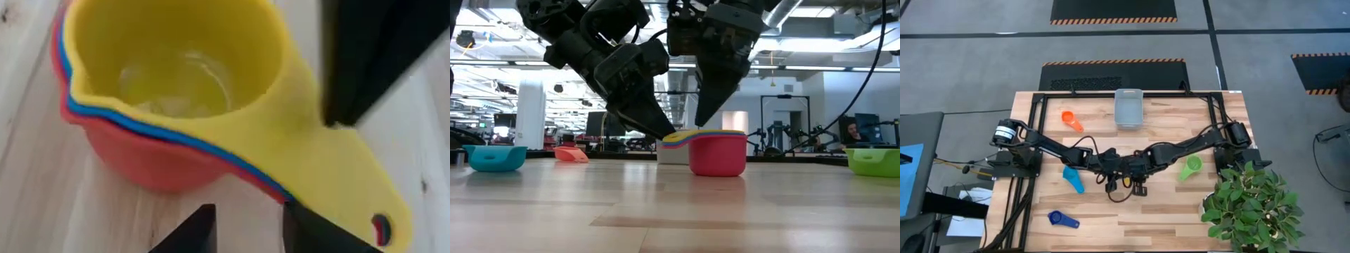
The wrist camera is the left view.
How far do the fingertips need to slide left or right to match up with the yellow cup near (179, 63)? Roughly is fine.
left: 1 inch
